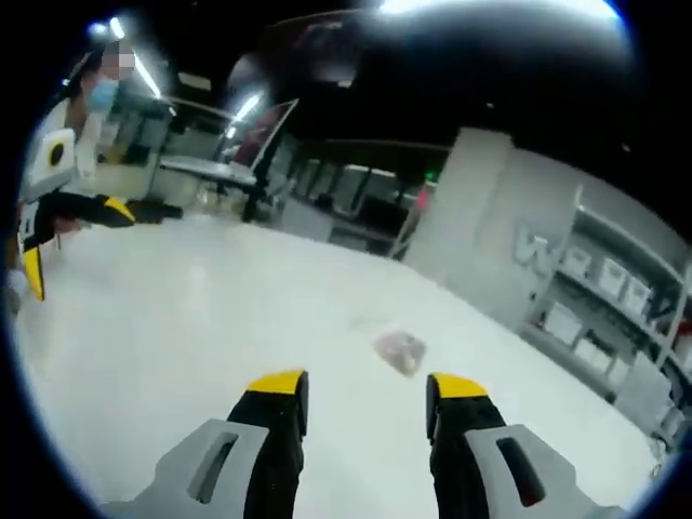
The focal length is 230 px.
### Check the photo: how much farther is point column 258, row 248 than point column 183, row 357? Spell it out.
thirty-four centimetres

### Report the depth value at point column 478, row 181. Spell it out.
two hundred fifty-three centimetres

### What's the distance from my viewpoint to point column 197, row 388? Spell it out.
twelve centimetres

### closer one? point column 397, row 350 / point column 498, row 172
point column 397, row 350

